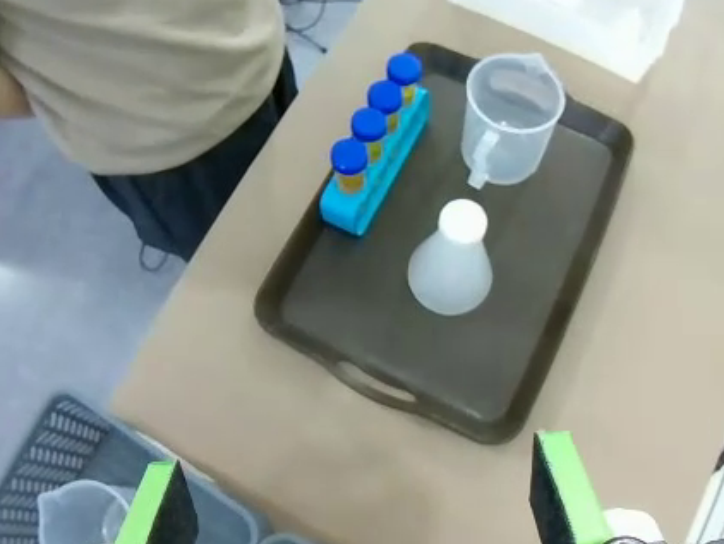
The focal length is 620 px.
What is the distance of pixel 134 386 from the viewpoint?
61.1cm

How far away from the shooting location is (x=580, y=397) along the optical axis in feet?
1.926

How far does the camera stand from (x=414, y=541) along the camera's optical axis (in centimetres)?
54.8

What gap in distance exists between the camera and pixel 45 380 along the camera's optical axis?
155.4cm

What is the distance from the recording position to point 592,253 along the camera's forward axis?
0.605 metres

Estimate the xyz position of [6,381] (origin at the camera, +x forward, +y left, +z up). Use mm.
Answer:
(1555, 1010, -312)

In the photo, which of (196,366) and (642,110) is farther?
(642,110)

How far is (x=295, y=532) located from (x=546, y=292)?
344mm

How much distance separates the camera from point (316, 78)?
2.391ft

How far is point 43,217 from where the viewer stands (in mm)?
1739

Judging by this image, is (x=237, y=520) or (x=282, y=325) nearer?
(x=237, y=520)

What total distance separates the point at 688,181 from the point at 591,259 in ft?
0.632

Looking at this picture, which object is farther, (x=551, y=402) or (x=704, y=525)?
(x=704, y=525)

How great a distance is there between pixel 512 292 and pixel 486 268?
6.9 cm

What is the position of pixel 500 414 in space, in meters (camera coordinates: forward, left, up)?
(0.581, -0.135, -0.136)

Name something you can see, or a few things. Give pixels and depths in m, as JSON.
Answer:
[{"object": "blue rack", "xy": [371, 162], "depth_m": 0.616}]

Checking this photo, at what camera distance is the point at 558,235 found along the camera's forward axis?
2.105 ft

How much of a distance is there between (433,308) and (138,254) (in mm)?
1277
